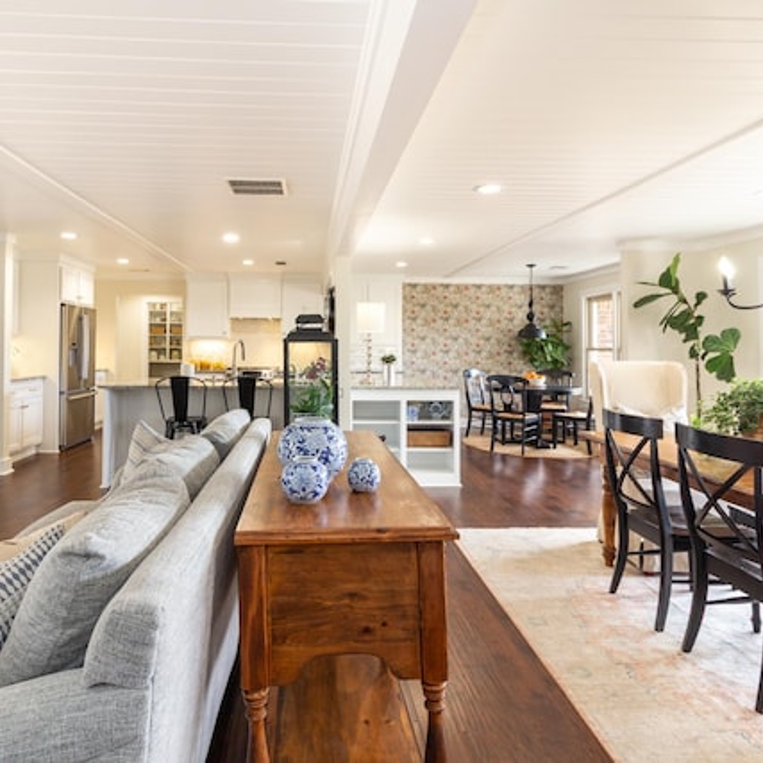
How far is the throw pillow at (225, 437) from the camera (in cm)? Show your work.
Edge pixels: (244, 409), (213, 446)
Actual size ≈ 22.6 cm
Size in the image = sqrt((244 - 213)^2 + (446 - 409)^2) = 48 px
Focal length ≈ 550 px
Depth = focal length * actual size / size in the image = 550 * 22.6 / 48 = 259.0 cm
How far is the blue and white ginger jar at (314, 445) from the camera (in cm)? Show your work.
Edge pixels: (278, 446), (347, 446)
Actual size ≈ 21.9 cm
Size in the image = 347 - 278 = 69 px
Depth = focal length * actual size / size in the image = 550 * 21.9 / 69 = 174.6 cm
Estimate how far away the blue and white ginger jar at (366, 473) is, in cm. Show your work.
Edge pixels: (363, 457), (363, 493)
Actual size ≈ 10.9 cm
Size in the image = 493 - 457 = 36 px
Depth = focal length * actual size / size in the image = 550 * 10.9 / 36 = 166.5 cm
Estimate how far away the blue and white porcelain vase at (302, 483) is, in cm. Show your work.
Edge pixels: (280, 479), (330, 479)
Actual size ≈ 14.1 cm
Size in the image = 330 - 280 = 50 px
Depth = focal length * actual size / size in the image = 550 * 14.1 / 50 = 155.1 cm
